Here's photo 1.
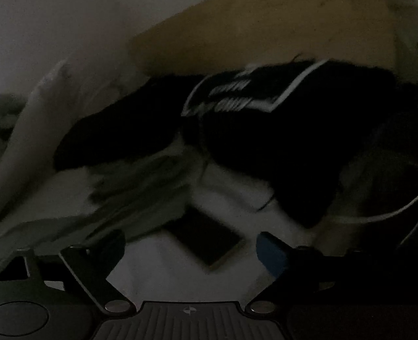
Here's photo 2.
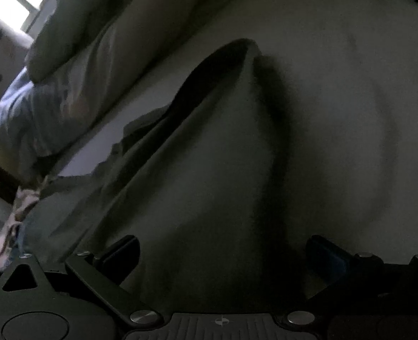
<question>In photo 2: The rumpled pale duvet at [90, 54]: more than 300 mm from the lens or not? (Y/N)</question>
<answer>Y.</answer>
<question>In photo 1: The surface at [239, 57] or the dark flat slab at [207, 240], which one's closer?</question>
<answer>the dark flat slab at [207, 240]</answer>
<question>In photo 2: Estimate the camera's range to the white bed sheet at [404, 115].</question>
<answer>Somewhere near 136 mm.</answer>
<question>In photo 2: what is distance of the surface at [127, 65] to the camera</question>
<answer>Around 543 mm.</answer>
